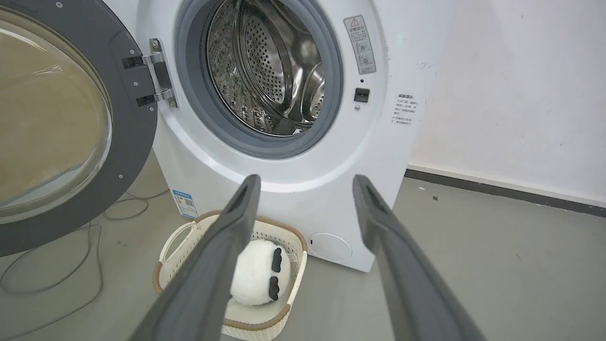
In this image, is the spot at pixel (175, 258) over 70 centimeters away from the camera? Write 1 for yes and 0 for no.
Answer: 0
From where the camera stands, is the spot at pixel (202, 83) or the spot at pixel (551, 76) closer?
Answer: the spot at pixel (202, 83)
Next, the distance between the spot at pixel (374, 320) and the spot at pixel (140, 147). Report lengths in cm.
Answer: 65.5 centimeters
